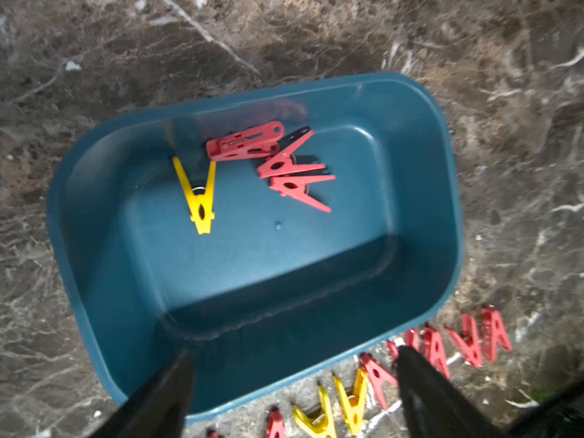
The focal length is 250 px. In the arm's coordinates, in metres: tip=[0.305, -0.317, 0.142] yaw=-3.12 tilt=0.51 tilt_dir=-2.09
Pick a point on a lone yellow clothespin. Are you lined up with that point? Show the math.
Lone yellow clothespin: pixel (199, 200)
Where the gripper would land: (251, 274)
Offset right in the image: about -0.040 m
Offset up in the image: about 0.059 m
Image right, in the arm's axes = (cos(yaw), sin(yaw)) = (cos(-3.12), sin(-3.12)) = (-1.000, -0.022)
Image up, in the arm's axes = (-sin(yaw), cos(yaw)) = (0.022, -1.000)
Move = offset right * image right + offset up * image up = -0.040 * (-1.000, -0.022) + 0.059 * (0.022, -1.000) = (0.041, -0.058) m
New position = tip + move = (0.305, -0.317) + (0.041, -0.058) = (0.346, -0.375) m
Distance to move = sqrt(0.041^2 + (-0.058)^2) = 0.071 m
Lined up (within 0.02 m)? 0.071 >= 0.02, so no
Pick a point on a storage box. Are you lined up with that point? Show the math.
Storage box: pixel (420, 215)
Where the gripper would land: (251, 274)
Offset right in the image: about 0.137 m
Offset up in the image: about 0.047 m
Image right, in the arm's axes = (cos(yaw), sin(yaw)) = (cos(-3.12), sin(-3.12)) = (-1.000, -0.022)
Image up, in the arm's axes = (-sin(yaw), cos(yaw)) = (0.022, -1.000)
Move = offset right * image right + offset up * image up = 0.137 * (-1.000, -0.022) + 0.047 * (0.022, -1.000) = (-0.136, -0.050) m
New position = tip + move = (0.305, -0.317) + (-0.136, -0.050) = (0.169, -0.367) m
Distance to move = sqrt((-0.136)^2 + (-0.050)^2) = 0.145 m
Lined up (within 0.02 m)? 0.145 >= 0.02, so no
